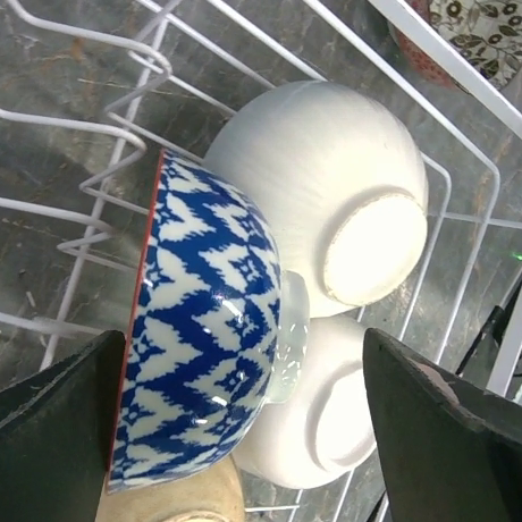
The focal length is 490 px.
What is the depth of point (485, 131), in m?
0.41
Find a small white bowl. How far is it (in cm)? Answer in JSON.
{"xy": [312, 150], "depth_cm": 19.3}
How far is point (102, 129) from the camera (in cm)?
23.1
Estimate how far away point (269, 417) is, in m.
0.24
